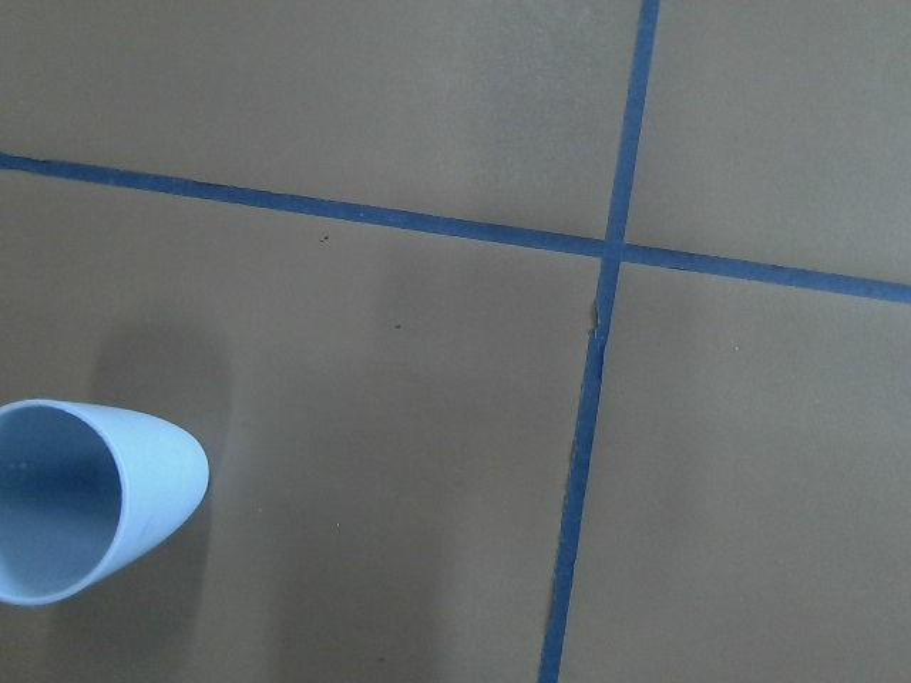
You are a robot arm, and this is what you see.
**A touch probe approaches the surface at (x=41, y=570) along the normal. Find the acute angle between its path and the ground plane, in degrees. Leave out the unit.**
8

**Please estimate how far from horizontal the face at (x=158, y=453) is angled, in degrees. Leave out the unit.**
83

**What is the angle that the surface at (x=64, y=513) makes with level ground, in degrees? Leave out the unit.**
77

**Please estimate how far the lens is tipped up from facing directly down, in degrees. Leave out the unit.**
6

